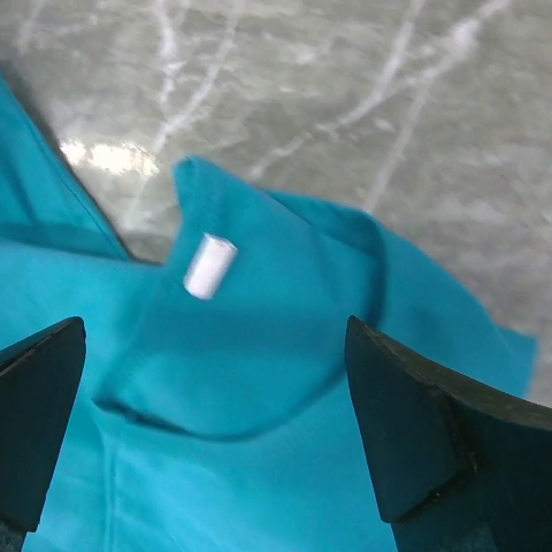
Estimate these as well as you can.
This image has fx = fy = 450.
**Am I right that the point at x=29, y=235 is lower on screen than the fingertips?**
No.

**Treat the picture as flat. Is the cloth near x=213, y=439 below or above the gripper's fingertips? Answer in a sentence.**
The cloth near x=213, y=439 appears below the gripper's fingertips in the picture.

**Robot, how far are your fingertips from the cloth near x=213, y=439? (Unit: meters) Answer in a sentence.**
The distance from the fingertips to the cloth near x=213, y=439 is 0.083 m.

